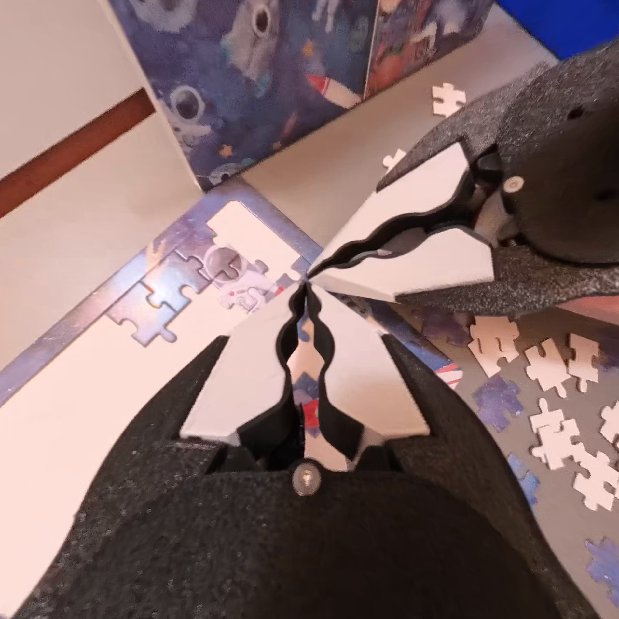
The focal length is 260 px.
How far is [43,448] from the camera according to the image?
0.463ft

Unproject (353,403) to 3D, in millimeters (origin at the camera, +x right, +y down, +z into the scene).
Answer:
(12, 25, 71)

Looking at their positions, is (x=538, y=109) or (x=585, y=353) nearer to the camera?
(x=538, y=109)

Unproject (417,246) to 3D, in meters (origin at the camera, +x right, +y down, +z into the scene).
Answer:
(0.050, -0.029, 0.120)

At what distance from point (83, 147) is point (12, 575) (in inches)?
9.58

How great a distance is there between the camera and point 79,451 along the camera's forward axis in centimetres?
14.3

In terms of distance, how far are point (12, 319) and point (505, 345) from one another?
1.035 ft

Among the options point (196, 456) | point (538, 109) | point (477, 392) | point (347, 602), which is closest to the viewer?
point (347, 602)

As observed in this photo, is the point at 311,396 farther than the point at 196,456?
Yes

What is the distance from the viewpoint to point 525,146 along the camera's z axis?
95 mm

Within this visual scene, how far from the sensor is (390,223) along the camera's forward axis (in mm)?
131

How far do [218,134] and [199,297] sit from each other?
98 mm

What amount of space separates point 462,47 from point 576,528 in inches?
15.55

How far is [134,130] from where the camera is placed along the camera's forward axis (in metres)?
0.180

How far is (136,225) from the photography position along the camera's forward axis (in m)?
0.169

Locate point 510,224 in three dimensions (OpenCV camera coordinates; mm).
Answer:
(76, -32, 99)

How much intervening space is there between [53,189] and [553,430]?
1.216 feet

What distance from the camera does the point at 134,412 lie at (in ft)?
0.495

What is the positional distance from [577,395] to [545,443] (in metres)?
0.047

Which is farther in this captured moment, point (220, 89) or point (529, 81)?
point (220, 89)

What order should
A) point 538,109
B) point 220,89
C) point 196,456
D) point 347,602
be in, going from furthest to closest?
point 220,89 → point 538,109 → point 196,456 → point 347,602

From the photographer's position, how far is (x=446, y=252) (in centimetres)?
11.2

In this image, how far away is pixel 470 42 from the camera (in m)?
0.243
